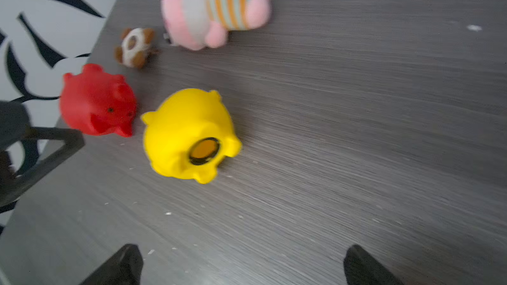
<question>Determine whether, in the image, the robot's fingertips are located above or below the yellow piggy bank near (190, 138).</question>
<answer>below</answer>
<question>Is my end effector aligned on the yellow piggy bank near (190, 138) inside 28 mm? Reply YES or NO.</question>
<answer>NO</answer>
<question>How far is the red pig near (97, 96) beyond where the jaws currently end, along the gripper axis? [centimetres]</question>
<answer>26.4 cm</answer>
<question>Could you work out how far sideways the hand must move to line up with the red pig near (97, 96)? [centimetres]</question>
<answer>left: 24.5 cm</answer>
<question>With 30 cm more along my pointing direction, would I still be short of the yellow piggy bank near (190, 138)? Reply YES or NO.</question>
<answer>NO</answer>
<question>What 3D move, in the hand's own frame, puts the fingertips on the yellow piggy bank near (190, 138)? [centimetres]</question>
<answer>left: 6.7 cm, down: 2.2 cm, forward: 14.5 cm</answer>
